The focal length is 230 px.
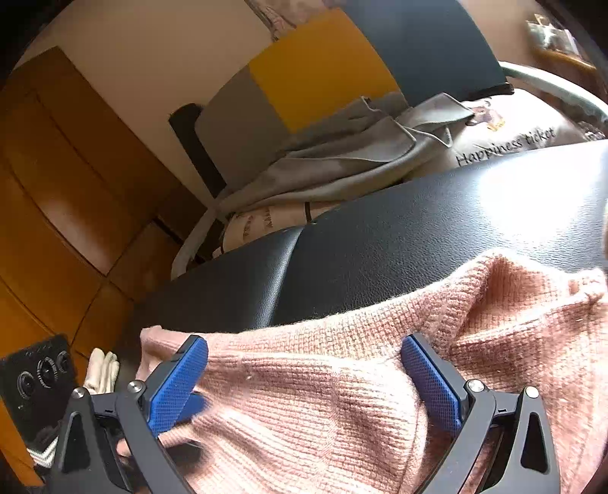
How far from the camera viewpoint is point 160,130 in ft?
2.798

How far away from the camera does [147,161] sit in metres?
0.981

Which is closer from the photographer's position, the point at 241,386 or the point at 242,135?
the point at 241,386

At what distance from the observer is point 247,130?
0.658 metres

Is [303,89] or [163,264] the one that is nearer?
[303,89]

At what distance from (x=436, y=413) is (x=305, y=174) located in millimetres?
511

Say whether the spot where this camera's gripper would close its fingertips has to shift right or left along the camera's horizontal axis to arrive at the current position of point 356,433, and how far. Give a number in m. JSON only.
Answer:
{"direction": "right", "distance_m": 0.024}

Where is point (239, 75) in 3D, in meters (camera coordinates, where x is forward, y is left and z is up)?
(0.535, 0.201, 0.587)

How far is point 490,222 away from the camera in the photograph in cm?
13.0

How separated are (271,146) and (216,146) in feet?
0.740

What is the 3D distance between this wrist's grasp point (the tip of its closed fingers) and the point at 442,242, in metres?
0.114

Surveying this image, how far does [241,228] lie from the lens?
1.951 ft

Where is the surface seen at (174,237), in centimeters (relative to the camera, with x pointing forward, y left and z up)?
(109.3, 67.9, 13.3)

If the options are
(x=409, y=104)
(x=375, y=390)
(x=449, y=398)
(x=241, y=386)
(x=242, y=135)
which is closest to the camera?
(x=449, y=398)

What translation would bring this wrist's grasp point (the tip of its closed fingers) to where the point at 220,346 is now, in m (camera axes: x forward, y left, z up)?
(0.024, 0.061, -0.023)

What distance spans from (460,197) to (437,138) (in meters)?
0.250

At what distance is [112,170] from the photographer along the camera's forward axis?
2.722ft

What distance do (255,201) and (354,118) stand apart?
1.121 ft

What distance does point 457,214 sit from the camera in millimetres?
155

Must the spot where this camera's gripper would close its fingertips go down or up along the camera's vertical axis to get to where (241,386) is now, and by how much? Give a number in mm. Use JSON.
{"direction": "down", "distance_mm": 46}

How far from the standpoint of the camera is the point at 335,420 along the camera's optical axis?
0.097m

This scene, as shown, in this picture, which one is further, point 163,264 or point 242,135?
point 163,264

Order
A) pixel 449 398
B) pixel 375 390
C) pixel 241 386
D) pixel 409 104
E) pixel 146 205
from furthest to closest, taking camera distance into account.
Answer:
pixel 146 205, pixel 409 104, pixel 241 386, pixel 375 390, pixel 449 398

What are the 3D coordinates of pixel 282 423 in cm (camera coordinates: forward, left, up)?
(10.9, 1.2, -9.0)

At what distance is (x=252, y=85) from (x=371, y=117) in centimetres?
38.0

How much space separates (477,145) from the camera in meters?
0.282

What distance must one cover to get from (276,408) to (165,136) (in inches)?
48.68
